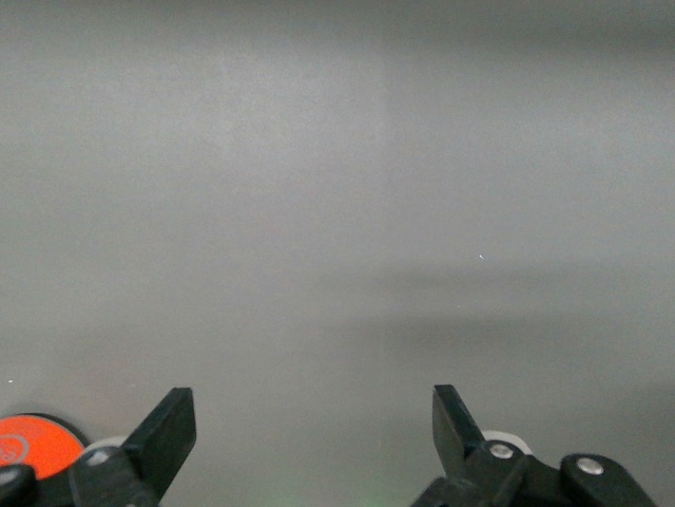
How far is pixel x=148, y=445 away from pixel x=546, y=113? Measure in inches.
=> 22.9 in.
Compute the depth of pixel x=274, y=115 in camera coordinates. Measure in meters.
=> 0.534 m.
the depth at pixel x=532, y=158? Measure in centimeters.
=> 54.4 cm.
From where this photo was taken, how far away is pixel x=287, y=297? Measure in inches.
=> 23.1 in.
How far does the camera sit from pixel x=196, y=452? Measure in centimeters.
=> 64.1 cm.
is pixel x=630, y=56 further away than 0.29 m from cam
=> Yes.
